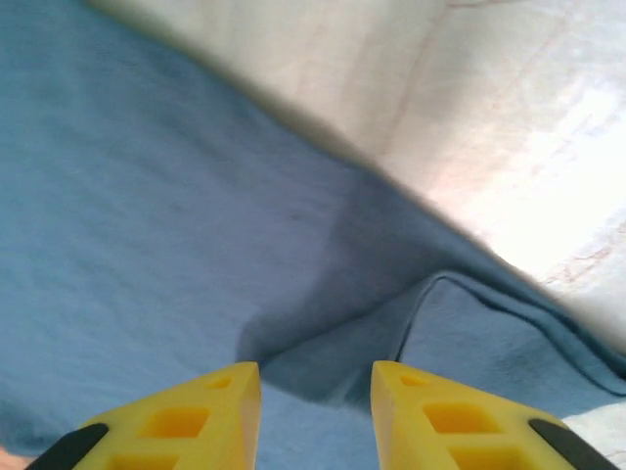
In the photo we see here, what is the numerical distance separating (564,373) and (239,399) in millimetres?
105

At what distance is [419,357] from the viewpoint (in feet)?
0.48

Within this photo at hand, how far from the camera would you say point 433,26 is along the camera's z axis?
84 millimetres

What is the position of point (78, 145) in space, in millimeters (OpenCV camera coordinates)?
(-88, -35, 146)

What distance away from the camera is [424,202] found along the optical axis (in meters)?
0.11

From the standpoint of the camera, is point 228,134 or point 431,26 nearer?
point 431,26

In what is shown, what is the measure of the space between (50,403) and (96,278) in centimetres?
34.1

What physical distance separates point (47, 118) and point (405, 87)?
131 mm

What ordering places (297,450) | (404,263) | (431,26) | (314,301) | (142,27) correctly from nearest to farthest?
1. (431,26)
2. (142,27)
3. (404,263)
4. (314,301)
5. (297,450)

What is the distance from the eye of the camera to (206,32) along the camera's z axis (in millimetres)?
102

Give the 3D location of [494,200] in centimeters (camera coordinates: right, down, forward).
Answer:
(5.1, -1.0, 10.5)

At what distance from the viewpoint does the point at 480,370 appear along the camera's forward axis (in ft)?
0.45

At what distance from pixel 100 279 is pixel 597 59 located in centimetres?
22.4

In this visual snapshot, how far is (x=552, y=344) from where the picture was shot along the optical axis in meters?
0.12

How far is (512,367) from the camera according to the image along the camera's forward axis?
0.425 ft

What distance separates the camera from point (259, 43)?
3.90 inches

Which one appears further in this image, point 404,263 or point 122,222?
point 122,222

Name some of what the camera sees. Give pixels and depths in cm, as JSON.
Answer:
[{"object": "blue fabric", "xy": [147, 245], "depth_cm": 17.2}]
